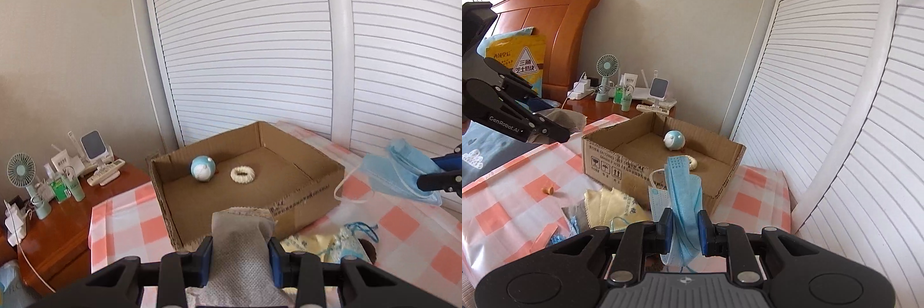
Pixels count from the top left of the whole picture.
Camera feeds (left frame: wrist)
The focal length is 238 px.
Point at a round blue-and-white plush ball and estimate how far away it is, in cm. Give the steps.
Position in the image: (203, 169)
Edges: (198, 181), (207, 156)
Span in the image = sqrt((207 - 198)^2 + (181 - 156)^2) = 27 px
Physical span ≈ 4.8 cm
Distance = focal length * physical span / span in the image = 238 * 4.8 / 27 = 42.3 cm
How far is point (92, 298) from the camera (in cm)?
5.6
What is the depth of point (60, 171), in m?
0.502
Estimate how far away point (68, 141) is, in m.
0.703
